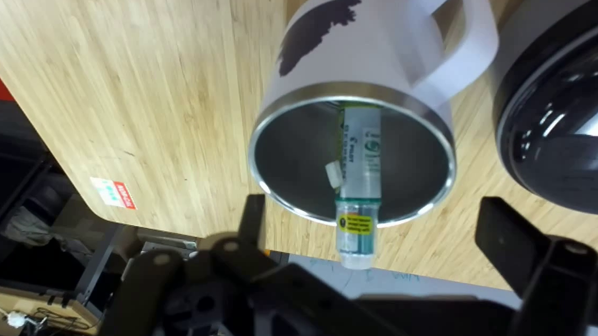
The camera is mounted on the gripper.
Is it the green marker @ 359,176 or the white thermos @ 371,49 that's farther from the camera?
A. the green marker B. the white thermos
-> A
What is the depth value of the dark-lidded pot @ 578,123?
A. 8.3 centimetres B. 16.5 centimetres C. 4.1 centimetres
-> B
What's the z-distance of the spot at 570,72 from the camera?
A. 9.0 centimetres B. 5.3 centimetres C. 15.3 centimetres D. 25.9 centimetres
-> C
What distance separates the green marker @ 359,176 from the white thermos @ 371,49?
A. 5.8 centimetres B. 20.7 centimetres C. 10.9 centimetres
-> A
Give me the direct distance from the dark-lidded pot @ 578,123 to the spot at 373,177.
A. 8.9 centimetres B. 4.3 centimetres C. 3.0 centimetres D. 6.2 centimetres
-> A
